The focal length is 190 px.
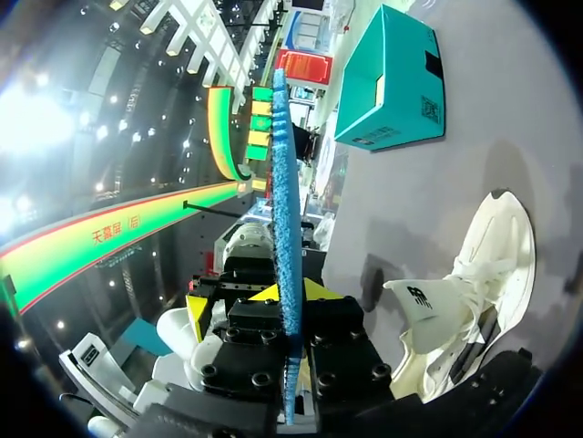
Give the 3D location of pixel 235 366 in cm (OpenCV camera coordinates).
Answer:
(-2.1, 5.5, 4.9)

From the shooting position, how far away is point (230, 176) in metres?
7.755

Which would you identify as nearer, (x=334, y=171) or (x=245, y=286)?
(x=245, y=286)

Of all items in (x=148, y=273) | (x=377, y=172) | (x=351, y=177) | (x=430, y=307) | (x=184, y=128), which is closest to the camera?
(x=430, y=307)

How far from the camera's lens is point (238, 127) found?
23.525 ft

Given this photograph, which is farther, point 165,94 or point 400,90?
point 165,94

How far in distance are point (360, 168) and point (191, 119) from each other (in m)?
7.197

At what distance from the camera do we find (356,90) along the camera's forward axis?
55.9cm

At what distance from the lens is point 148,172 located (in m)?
4.573

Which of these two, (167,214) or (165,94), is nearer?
(165,94)

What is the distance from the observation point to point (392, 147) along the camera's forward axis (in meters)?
0.464

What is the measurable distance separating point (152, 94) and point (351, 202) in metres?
6.164

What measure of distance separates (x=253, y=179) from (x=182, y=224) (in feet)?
11.571

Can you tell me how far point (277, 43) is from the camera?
590.6cm

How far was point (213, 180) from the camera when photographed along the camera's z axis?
7656 mm

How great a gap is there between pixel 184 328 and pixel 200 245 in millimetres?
7829

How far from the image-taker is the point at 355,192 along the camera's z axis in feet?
2.355

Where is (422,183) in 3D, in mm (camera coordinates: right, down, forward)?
(252, -52, 324)

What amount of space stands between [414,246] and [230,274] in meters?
0.327

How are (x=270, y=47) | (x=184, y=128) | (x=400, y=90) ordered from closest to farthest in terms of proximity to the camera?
(x=400, y=90), (x=184, y=128), (x=270, y=47)

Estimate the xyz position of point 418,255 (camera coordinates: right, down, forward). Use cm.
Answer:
(22.9, 8.4, 30.2)

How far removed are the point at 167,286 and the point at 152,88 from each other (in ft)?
22.645

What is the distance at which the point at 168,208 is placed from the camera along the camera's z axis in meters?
5.763
